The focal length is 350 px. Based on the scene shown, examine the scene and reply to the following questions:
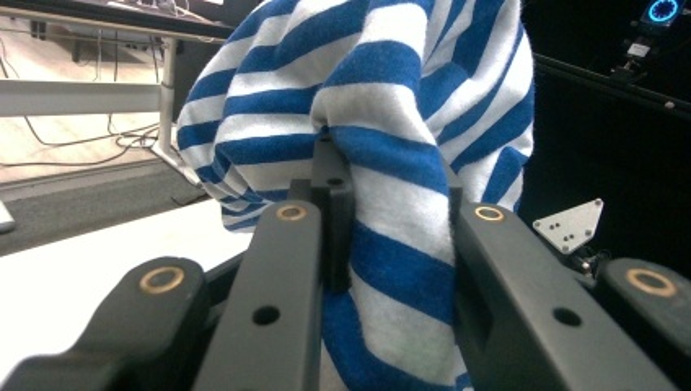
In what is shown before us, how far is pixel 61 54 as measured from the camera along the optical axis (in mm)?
2374

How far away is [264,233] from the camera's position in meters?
0.071

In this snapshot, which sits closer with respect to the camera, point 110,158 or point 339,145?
point 339,145

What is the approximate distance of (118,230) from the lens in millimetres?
513

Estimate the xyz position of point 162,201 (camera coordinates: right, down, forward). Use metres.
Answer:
(-0.829, 0.029, 1.603)

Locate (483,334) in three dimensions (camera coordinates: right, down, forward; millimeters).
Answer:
(28, 28, 70)

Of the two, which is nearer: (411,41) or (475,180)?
(411,41)

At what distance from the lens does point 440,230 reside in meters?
0.082

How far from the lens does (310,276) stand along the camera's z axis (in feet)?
0.200

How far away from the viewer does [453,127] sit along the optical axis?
0.388ft

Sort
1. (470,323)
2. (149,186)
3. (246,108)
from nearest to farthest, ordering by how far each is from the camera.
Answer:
(470,323)
(246,108)
(149,186)

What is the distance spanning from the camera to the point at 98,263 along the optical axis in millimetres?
449

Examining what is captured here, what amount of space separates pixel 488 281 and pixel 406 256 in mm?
21

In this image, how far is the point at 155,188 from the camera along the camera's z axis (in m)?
1.686

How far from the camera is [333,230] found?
0.087 metres

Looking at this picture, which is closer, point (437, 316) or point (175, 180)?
point (437, 316)

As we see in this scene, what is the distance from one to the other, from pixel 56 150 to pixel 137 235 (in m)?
1.624

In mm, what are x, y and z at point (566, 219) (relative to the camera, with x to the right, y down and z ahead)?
(253, 28, 398)

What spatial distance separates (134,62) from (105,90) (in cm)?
58.4

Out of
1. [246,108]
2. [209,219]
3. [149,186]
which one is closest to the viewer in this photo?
[246,108]

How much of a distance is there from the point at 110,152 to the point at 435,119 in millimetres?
2148

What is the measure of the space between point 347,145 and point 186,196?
177.9 centimetres

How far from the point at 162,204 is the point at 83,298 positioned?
1.301 metres
